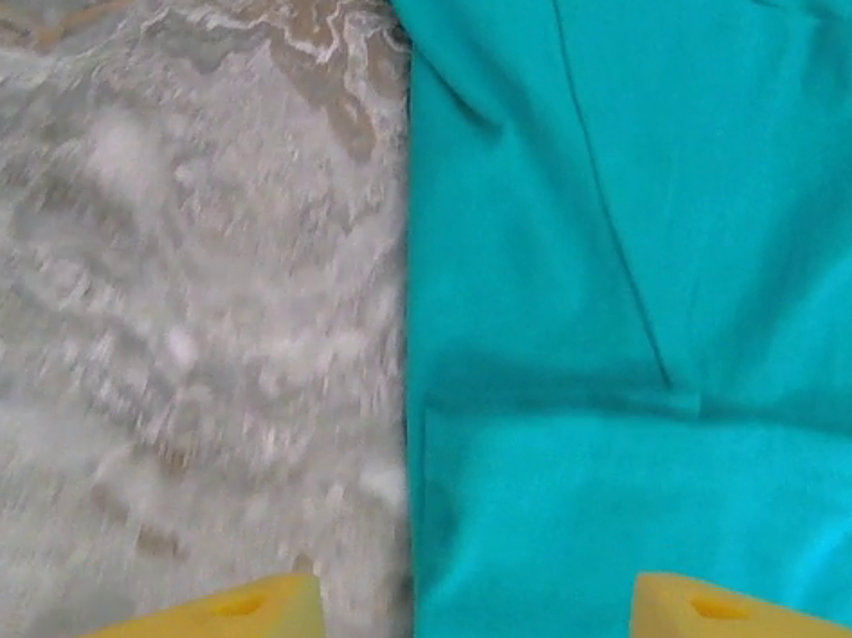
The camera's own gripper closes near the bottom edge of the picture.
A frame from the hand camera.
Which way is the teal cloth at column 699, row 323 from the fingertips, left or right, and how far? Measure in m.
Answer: Right: 0.069 meters
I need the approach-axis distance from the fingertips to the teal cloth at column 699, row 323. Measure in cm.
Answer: 13.2 centimeters
